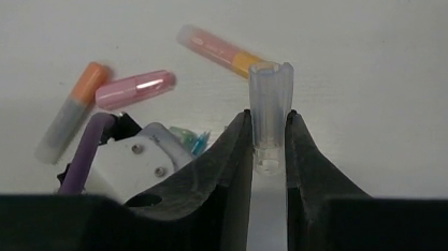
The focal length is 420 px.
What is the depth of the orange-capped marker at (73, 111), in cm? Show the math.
True size ~ 11.9 cm
Endpoints: (43, 161), (101, 65)
Apparent size = sqrt((101 - 43)**2 + (161 - 65)**2) = 112 px
Distance = focal length * true size / apparent size = 420 * 11.9 / 112 = 44.6 cm
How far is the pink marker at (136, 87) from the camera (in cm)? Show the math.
True size ~ 8.6 cm
Endpoints: (96, 101), (175, 75)
Apparent size = sqrt((175 - 96)**2 + (101 - 75)**2) = 83 px
Distance = focal length * true size / apparent size = 420 * 8.6 / 83 = 43.5 cm
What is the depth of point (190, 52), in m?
0.442
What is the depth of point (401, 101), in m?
0.376
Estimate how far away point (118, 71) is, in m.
0.457
